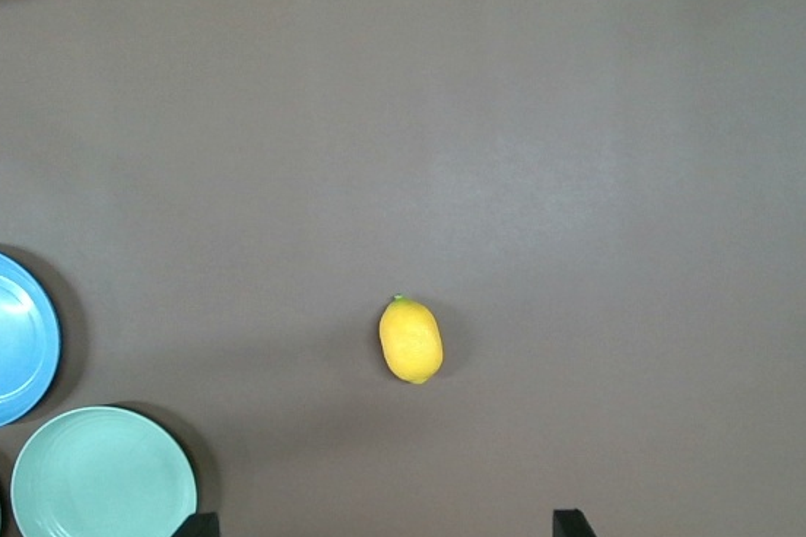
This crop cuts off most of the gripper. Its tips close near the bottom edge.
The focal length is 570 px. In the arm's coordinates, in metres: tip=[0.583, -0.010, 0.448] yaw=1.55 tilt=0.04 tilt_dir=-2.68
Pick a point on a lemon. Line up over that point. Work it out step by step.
Lemon: pixel (411, 339)
Going straight down, the gripper lands at: (417, 343)
Gap right in the image ≈ -0.005 m
Gap up in the image ≈ 0.004 m
Image right, in the arm's axes = (cos(yaw), sin(yaw)) = (cos(1.55), sin(1.55)) = (0.021, 1.000)
Image up, in the arm's axes = (-sin(yaw), cos(yaw)) = (-1.000, 0.021)
Move = gap right · image right + gap up · image up = -0.005 · (0.021, 1.000) + 0.004 · (-1.000, 0.021) = (-0.004, -0.005) m
New position = tip + move = (0.583, -0.010) + (-0.004, -0.005) = (0.579, -0.015) m
Distance to move = √((-0.004)² + (-0.005)²) = 0.006 m
Lined up to begin with (within 0.02 m)? 0.006 < 0.02, so yes
